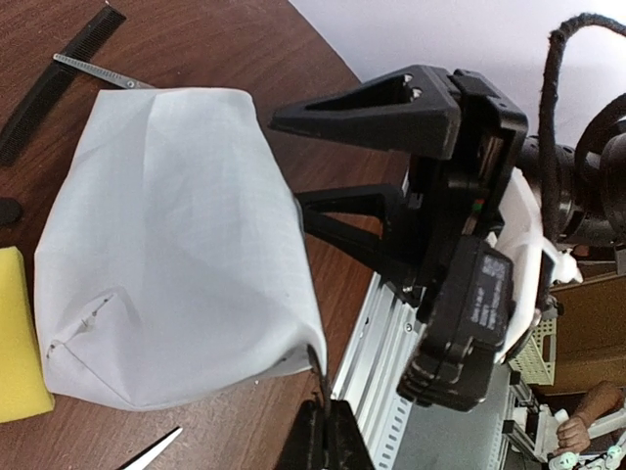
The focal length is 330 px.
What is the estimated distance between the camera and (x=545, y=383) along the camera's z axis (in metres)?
0.60

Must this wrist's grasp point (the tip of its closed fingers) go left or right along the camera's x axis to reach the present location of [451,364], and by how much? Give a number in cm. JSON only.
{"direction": "right", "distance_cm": 3.2}

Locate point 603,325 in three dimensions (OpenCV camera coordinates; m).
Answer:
(2.204, 0.629, 1.883)

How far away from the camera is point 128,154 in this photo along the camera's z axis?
13.0 centimetres

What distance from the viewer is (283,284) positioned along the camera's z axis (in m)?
0.10

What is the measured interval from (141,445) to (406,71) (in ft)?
0.86

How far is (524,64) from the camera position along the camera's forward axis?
374 millimetres

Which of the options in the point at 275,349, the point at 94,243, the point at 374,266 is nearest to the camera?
the point at 275,349

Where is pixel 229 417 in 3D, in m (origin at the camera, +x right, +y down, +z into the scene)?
(-0.066, 0.123, 0.208)

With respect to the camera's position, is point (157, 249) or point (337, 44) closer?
point (157, 249)

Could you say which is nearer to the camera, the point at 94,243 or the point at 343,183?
the point at 94,243

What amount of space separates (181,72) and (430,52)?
1.204 ft

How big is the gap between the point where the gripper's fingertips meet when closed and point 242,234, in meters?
0.07

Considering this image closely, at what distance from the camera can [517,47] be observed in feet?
1.18

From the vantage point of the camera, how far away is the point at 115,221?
12.5cm

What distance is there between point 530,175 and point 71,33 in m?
0.33

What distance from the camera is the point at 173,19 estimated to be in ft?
0.80

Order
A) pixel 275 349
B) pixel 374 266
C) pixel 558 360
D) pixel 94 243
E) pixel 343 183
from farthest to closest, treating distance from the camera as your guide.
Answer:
1. pixel 558 360
2. pixel 343 183
3. pixel 374 266
4. pixel 94 243
5. pixel 275 349

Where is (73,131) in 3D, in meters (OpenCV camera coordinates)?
(-0.170, -0.078, 0.173)

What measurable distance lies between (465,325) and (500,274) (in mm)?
24

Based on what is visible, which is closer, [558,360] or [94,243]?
[94,243]

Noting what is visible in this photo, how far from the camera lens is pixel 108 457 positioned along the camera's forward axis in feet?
0.47

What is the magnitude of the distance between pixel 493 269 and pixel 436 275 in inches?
2.81

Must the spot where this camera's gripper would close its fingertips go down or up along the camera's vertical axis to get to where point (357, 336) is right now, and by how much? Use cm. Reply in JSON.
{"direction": "down", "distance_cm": 3.7}

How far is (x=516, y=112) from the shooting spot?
0.10 meters

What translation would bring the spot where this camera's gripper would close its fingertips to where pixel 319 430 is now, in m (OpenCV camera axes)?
(-0.002, -0.006, -0.019)

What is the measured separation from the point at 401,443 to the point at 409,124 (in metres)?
0.35
